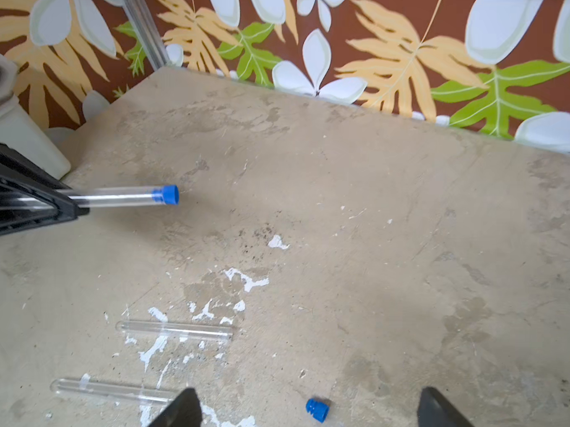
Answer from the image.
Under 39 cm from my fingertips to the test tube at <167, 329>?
Yes

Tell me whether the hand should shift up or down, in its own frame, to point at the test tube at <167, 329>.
Down

